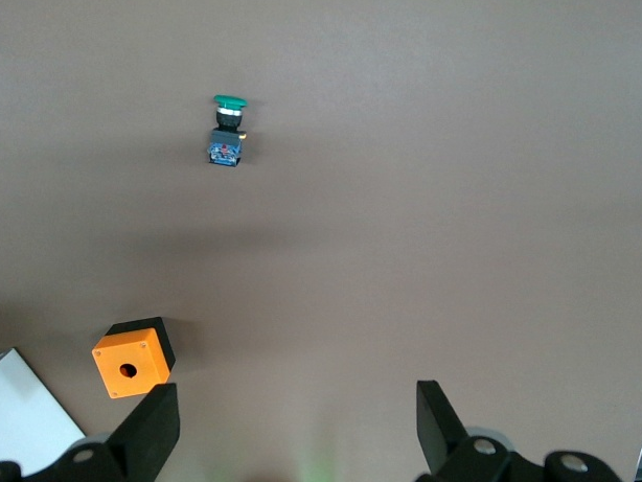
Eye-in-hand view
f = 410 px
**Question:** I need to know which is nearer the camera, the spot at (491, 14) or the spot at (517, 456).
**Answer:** spot at (517, 456)

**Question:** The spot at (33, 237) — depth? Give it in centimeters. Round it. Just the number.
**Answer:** 52

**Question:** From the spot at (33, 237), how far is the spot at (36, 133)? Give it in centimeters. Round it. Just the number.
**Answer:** 14

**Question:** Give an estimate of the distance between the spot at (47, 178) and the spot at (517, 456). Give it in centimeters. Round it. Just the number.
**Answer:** 57

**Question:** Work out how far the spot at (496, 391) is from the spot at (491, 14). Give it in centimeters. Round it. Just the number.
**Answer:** 55

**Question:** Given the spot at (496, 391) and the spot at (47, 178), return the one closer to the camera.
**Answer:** spot at (47, 178)

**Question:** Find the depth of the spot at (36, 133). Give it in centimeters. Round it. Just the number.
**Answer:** 48

